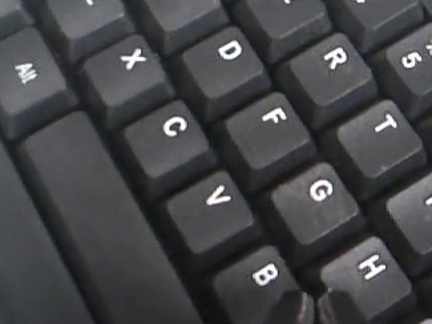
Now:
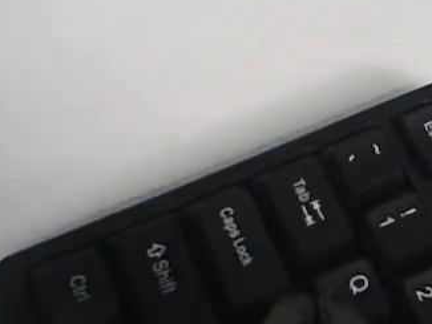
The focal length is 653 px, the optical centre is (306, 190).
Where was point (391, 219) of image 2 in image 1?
out of view
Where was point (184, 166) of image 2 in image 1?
out of view
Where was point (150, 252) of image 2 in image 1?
out of view
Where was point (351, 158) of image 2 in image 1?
out of view
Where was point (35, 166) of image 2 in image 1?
out of view
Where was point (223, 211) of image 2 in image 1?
out of view
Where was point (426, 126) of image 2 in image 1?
out of view
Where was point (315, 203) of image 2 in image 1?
out of view
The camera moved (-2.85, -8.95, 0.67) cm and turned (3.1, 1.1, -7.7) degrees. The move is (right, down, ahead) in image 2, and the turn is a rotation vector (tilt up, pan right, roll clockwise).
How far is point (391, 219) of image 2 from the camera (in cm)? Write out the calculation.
In image 1: out of view, so can't triangulate
Estimated depth ≈ 15.9 cm
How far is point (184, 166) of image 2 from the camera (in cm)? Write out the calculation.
In image 1: out of view, so can't triangulate
Estimated depth ≈ 18.5 cm
